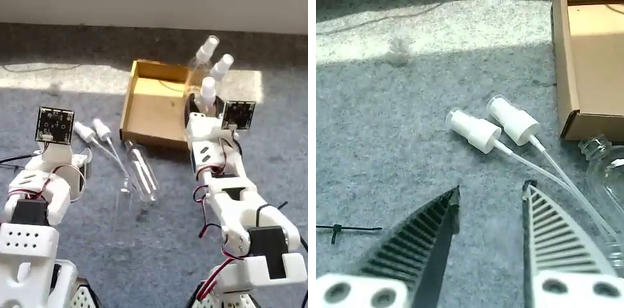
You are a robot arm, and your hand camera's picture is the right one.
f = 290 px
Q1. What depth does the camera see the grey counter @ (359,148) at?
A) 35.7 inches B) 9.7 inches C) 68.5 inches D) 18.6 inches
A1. B

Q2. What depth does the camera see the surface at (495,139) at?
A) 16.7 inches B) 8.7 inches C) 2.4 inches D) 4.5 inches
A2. B

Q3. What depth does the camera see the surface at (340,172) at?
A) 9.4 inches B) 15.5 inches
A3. A

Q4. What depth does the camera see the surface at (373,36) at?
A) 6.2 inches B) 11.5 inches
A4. B

